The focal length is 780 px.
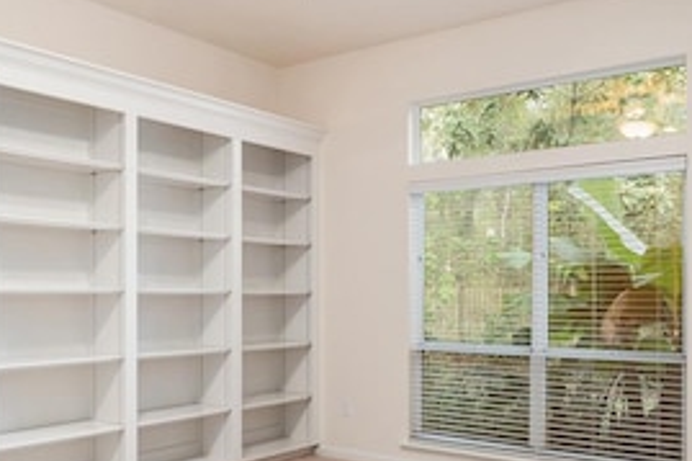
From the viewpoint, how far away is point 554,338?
484cm

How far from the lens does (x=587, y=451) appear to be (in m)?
4.66

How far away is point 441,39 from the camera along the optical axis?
540cm

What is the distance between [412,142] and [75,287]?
253 centimetres

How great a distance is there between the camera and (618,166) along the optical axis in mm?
4669

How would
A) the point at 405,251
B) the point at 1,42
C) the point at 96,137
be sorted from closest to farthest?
1. the point at 1,42
2. the point at 96,137
3. the point at 405,251

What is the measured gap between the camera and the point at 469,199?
17.3 feet

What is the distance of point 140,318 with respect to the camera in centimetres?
492

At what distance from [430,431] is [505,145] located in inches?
78.1

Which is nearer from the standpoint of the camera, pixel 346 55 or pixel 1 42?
pixel 1 42

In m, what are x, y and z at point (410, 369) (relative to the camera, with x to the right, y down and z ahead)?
(0.44, 0.98, 5.39)

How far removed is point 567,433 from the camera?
4751 mm

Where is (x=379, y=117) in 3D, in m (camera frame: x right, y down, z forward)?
(0.23, -0.80, 5.66)

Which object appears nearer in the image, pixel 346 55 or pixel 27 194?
pixel 27 194

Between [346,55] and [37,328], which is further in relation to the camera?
[346,55]

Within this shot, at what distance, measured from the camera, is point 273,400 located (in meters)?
5.43

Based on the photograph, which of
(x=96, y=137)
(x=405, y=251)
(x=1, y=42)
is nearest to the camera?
(x=1, y=42)

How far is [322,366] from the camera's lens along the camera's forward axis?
5.82 meters

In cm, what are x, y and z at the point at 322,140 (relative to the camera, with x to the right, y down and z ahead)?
(-19, -66, 593)

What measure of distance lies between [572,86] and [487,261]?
1.19 meters

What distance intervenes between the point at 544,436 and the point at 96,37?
12.2 feet

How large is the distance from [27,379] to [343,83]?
3087mm

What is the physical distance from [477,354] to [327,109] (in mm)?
2144
